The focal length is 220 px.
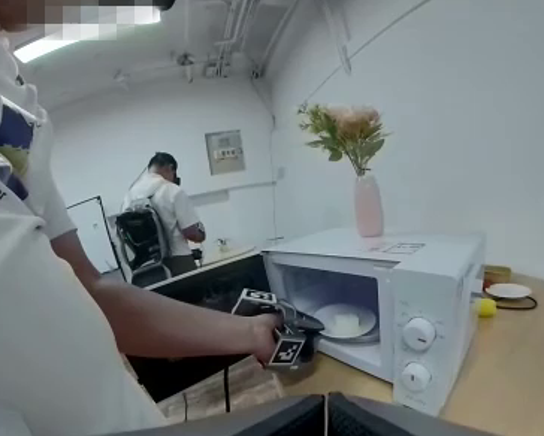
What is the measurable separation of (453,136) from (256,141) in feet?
8.616

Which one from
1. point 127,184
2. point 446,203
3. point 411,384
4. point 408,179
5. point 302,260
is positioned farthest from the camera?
point 127,184

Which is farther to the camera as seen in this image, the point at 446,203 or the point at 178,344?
the point at 446,203

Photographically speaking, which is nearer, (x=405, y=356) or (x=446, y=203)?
(x=405, y=356)

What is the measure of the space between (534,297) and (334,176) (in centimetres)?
165.9

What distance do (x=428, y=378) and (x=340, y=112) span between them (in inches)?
19.36

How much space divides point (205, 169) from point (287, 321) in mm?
2880

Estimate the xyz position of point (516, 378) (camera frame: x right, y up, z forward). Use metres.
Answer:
(0.425, -0.258, 0.179)

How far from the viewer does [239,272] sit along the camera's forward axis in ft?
1.639

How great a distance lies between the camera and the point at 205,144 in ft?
9.787

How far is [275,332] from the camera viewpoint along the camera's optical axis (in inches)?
13.07

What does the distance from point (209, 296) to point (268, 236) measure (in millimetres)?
2765

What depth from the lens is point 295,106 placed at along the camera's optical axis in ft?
8.167

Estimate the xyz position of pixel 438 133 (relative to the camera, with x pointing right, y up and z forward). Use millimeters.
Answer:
(759, 458, 918)

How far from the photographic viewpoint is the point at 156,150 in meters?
2.800

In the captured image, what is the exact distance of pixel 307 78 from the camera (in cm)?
215.7

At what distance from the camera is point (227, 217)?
3069 mm

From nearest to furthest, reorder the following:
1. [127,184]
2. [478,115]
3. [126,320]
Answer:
[126,320] < [478,115] < [127,184]

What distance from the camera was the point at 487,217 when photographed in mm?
692

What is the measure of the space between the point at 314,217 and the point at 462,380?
2.119 m

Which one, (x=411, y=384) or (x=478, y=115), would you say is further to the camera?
(x=478, y=115)

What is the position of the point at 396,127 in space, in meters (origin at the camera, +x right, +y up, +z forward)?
(0.673, 0.554, 1.180)

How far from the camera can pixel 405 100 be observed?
1.093 meters
